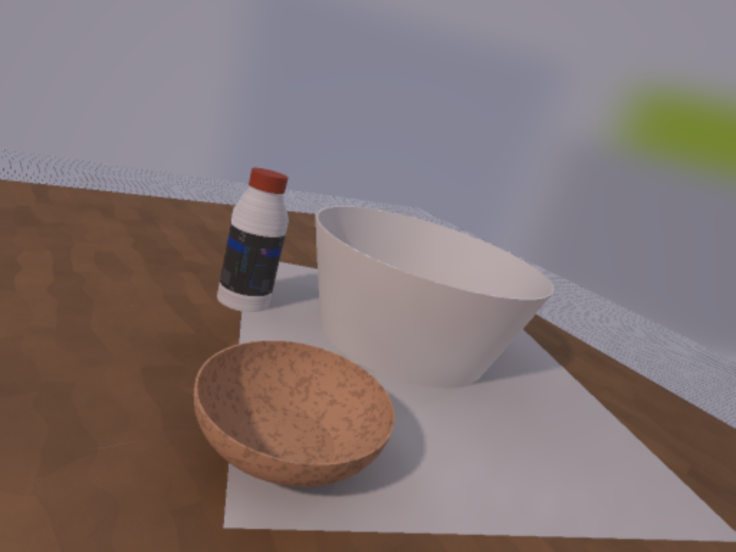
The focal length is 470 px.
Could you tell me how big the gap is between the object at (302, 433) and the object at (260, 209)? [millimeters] 107
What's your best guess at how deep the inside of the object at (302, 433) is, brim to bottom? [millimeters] 33
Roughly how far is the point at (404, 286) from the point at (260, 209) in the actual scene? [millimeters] 138
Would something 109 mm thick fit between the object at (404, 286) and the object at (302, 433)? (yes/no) no
